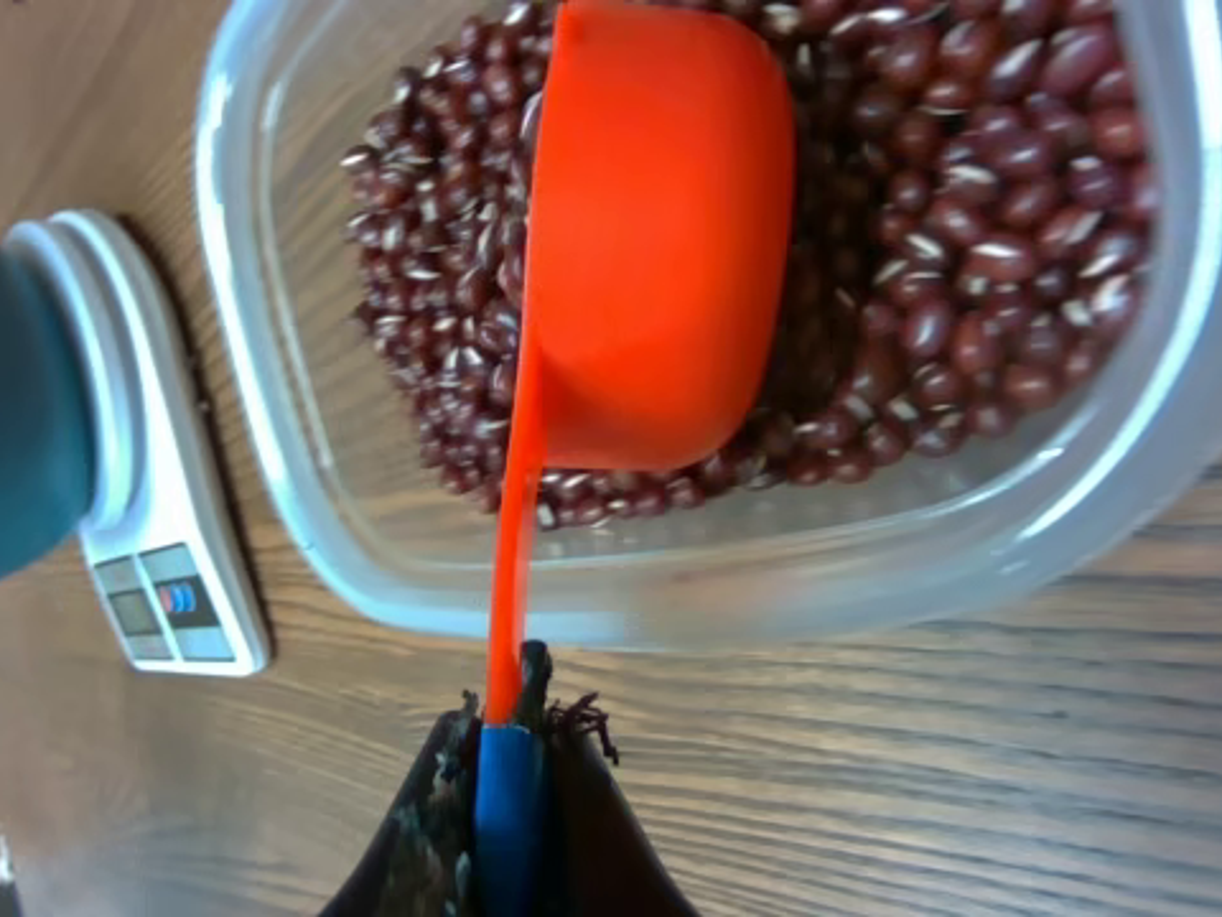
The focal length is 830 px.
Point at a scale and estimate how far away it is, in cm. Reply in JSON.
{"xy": [166, 561], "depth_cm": 36.5}
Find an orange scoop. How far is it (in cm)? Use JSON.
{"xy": [663, 174], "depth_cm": 9.8}
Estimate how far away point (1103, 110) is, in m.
0.093
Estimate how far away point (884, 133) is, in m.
0.109
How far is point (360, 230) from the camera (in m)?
0.172
